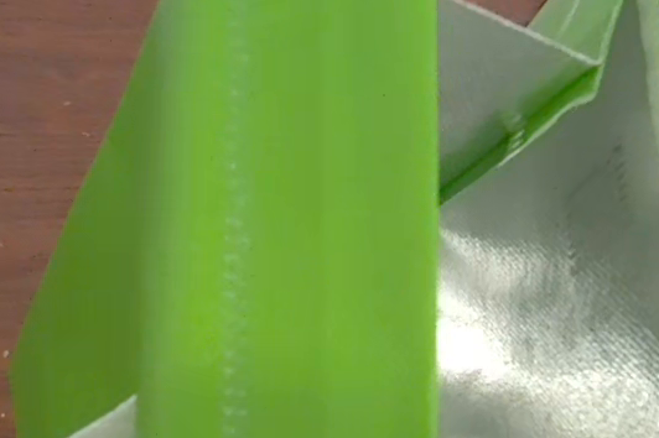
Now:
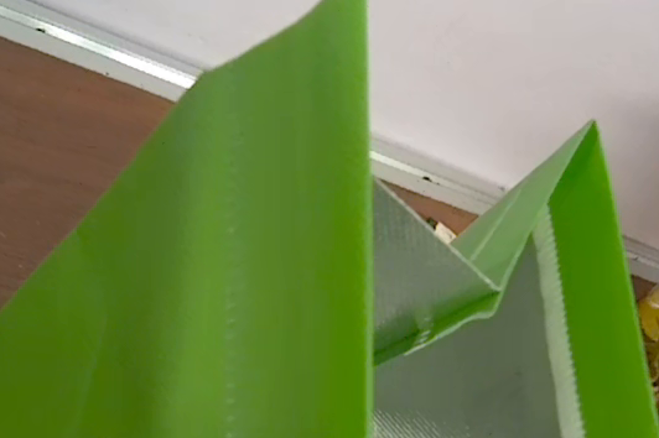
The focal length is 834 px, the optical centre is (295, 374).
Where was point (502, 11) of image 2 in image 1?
out of view
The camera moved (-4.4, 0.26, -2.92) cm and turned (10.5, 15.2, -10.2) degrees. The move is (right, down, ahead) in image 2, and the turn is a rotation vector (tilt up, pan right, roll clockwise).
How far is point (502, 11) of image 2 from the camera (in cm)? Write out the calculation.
In image 1: out of view, so can't triangulate
Depth ≈ 49.7 cm
